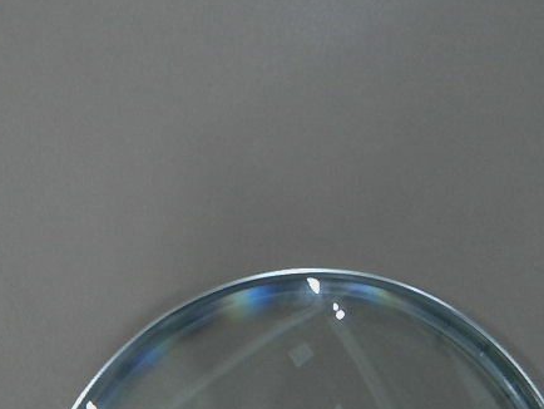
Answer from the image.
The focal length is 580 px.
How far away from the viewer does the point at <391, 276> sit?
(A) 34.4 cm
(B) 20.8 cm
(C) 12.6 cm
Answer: (B)
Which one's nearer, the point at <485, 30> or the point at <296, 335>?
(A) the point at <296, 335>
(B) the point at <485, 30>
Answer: (A)
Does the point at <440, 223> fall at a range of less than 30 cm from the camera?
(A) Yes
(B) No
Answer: (A)
